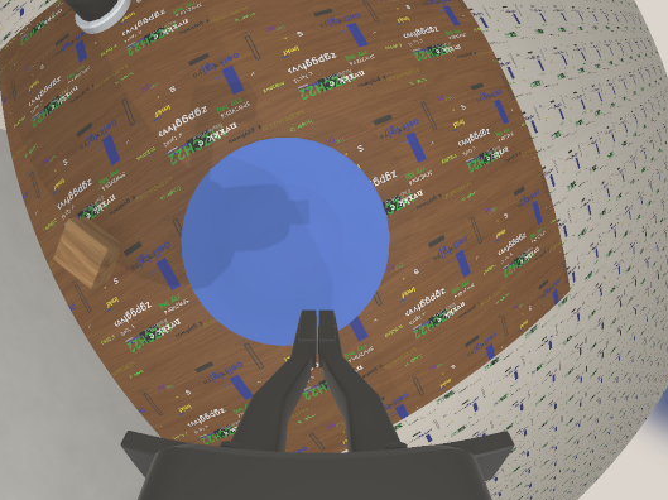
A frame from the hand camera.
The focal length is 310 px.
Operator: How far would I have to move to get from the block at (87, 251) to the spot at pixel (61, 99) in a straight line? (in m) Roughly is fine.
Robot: 0.24
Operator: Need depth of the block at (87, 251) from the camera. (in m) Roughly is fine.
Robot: 0.28
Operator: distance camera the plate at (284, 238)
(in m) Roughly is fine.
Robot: 0.37
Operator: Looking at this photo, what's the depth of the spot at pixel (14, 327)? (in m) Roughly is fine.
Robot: 0.33
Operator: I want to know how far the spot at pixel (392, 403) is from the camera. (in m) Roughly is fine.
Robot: 0.44
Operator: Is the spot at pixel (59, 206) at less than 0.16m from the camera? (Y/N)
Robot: N.
